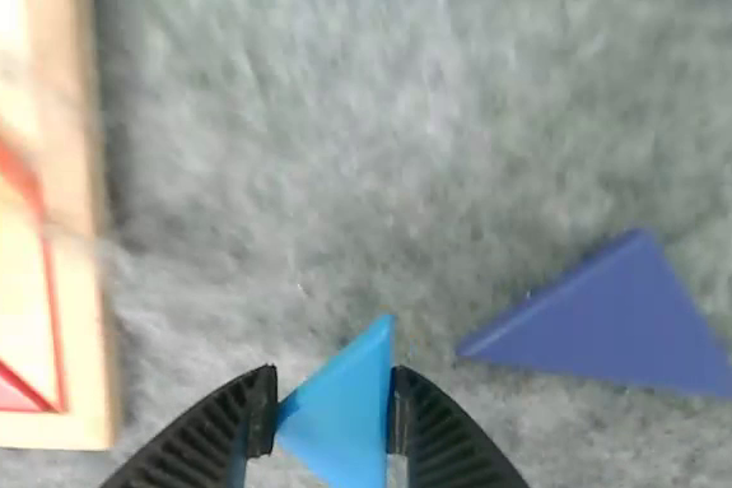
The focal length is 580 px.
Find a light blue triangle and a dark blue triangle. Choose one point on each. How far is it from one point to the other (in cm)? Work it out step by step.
Light blue triangle: pixel (344, 428), depth ≈ 11.9 cm
Dark blue triangle: pixel (609, 322), depth ≈ 12.8 cm
Difference in the image plane ≈ 6.2 cm
Depth difference = 12.8 - 11.9 = 0.9 cm
Straight-line distance = √(difference in the image plane² + depth difference²) = √(6.2² + 0.9²) = 6.3 cm
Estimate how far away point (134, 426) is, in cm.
14.9
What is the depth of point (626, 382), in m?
0.143
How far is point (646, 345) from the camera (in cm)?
12.9
